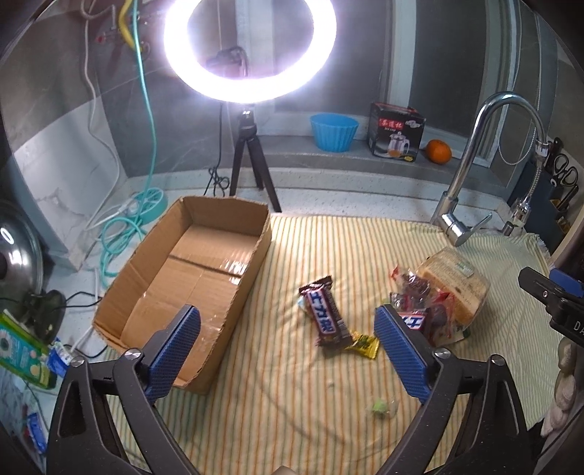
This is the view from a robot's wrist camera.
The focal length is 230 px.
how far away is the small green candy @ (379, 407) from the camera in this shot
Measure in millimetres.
186 millimetres
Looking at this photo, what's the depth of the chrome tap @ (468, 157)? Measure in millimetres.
264 millimetres
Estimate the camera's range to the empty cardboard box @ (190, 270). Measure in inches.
12.4 inches
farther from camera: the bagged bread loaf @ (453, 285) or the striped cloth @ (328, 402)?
the bagged bread loaf
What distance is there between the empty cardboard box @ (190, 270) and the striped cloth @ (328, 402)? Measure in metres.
0.261 metres
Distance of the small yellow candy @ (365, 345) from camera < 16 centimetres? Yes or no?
no
